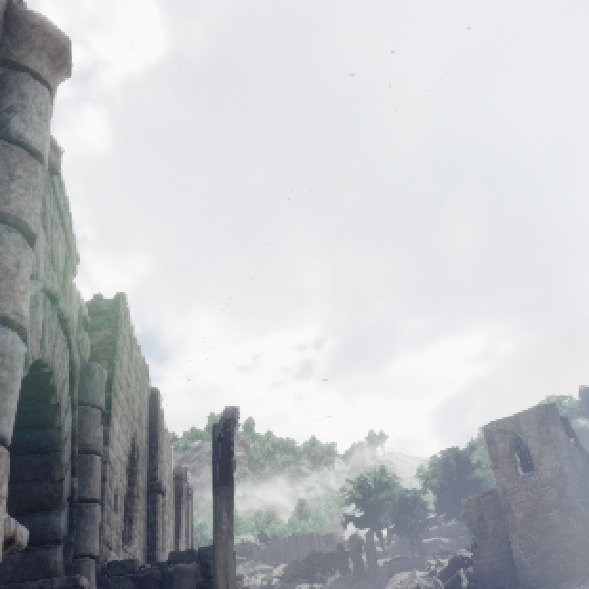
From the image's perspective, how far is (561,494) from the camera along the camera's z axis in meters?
41.5

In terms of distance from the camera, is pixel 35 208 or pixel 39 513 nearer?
pixel 35 208

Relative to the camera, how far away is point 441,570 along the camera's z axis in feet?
176

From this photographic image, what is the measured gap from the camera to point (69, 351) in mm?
7631

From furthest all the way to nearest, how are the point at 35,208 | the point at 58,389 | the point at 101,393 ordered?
1. the point at 101,393
2. the point at 58,389
3. the point at 35,208

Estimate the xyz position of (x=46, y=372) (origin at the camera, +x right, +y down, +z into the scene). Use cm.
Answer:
(-244, 75, 678)

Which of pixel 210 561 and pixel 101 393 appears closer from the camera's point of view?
pixel 101 393

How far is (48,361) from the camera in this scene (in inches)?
256

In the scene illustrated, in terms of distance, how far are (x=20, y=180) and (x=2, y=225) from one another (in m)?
0.38

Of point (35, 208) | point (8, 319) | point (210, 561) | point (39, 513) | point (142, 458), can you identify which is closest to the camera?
point (8, 319)

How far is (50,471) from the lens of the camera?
7628mm

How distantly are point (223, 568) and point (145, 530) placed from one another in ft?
44.4

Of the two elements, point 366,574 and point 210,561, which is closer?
point 210,561

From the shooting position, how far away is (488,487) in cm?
7616

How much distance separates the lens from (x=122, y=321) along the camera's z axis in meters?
15.0

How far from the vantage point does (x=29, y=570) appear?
751 cm

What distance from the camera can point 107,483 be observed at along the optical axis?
13.2m

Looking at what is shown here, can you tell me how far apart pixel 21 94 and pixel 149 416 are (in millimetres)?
19977

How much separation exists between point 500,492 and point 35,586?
44432 mm

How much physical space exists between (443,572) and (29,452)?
2074 inches

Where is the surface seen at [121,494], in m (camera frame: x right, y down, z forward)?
(-4.27, 5.07, 17.19)

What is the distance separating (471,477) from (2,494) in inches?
3222

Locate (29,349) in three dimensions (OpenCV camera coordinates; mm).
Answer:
(-2167, 431, 5623)
